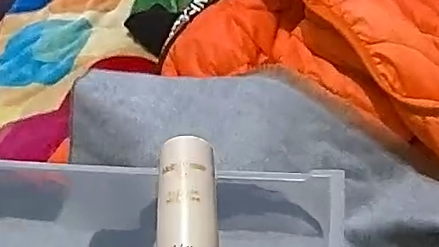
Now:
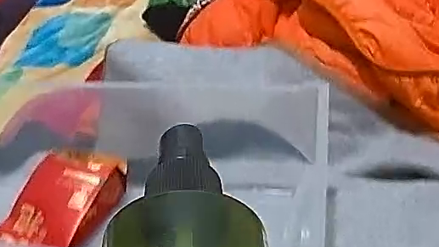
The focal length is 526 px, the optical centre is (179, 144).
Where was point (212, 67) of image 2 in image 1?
[198, 106]
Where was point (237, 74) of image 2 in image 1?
[228, 113]
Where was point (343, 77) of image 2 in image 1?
[354, 110]
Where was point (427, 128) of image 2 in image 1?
out of view
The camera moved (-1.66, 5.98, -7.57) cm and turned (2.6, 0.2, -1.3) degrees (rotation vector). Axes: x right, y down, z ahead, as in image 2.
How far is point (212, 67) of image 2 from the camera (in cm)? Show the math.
In image 1: (198, 106)
Lens distortion: small
With the camera's turn undone = (198, 106) rotated by (-2.6, -0.2, 1.3) degrees = (197, 130)
Disparity in y = 130 - 67 = 63 px
Pixels from centre = 130 - 144 = -14 px
Depth = (focal length × move down - pixels from centre × move ahead) / disparity = (526 × 5.98 - (-14) × (-7.57)) / 63 = (3145.48 - 105.98) / 63 = 3039.5 / 63 = 48.2 cm
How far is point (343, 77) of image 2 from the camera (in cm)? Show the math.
In image 1: (354, 110)
Lens distortion: too large to triangulate
Depth ≈ 48.8 cm
